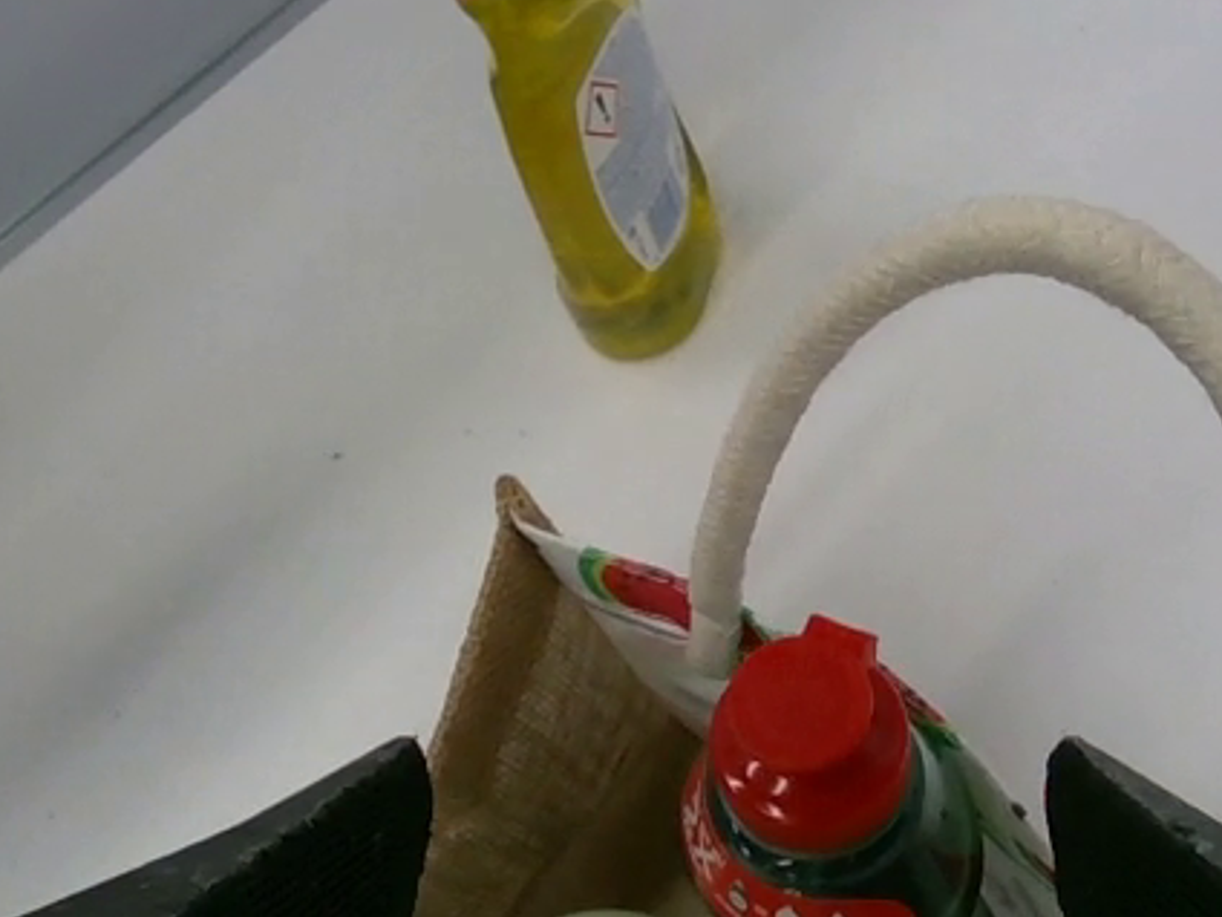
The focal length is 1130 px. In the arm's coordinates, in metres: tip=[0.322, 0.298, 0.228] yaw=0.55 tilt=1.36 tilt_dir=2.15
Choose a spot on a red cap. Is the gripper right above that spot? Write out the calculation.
Red cap: pixel (811, 742)
Spot straight below the gripper: (750, 801)
Error right in the image ~ 0.009 m
Error up in the image ~ 0.006 m
Image right, in the arm's axes = (cos(yaw), sin(yaw)) = (cos(0.55), sin(0.55)) = (0.853, 0.523)
Image up, in the arm's axes = (-sin(yaw), cos(yaw)) = (-0.523, 0.853)
Move = error right * image right + error up * image up = 0.009 * (0.853, 0.523) + 0.006 * (-0.523, 0.853) = (0.005, 0.010) m
New position = tip + move = (0.322, 0.298) + (0.005, 0.010) = (0.327, 0.308) m
Distance to move = sqrt(0.005**2 + 0.010**2) = 0.011 m
Lined up (within 0.02 m)? 0.011 < 0.02, so yes
